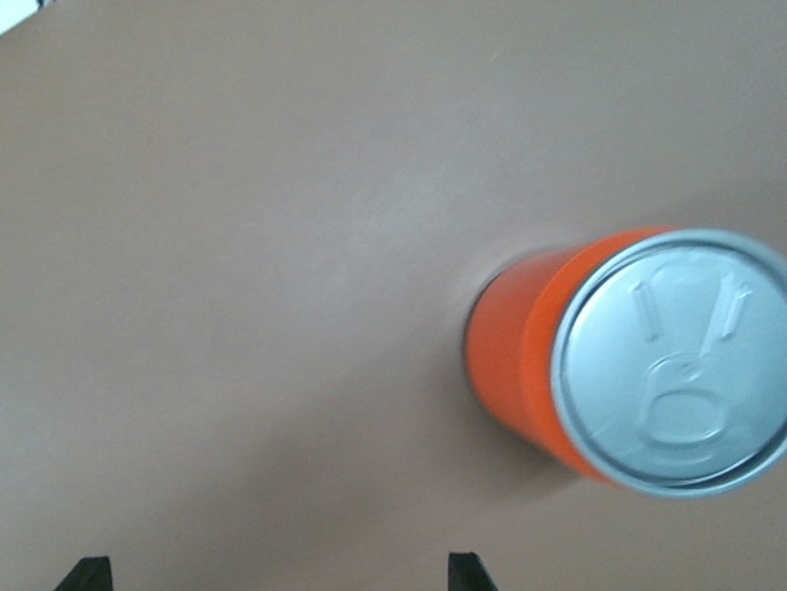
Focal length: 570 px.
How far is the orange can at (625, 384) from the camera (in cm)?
36.3
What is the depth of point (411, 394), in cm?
55.6
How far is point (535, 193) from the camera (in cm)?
53.4
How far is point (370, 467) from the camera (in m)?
0.56
